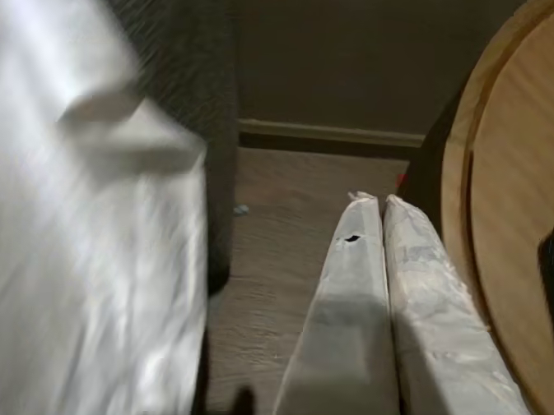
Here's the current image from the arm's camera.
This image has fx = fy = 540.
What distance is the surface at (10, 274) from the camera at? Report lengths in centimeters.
21.3
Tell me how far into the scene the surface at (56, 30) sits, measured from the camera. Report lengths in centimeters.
18.0
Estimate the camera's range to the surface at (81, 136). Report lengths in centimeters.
21.6
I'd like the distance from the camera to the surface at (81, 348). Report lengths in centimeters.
24.6
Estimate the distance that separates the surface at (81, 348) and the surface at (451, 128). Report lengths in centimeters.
22.9
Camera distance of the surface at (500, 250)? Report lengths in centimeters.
29.3
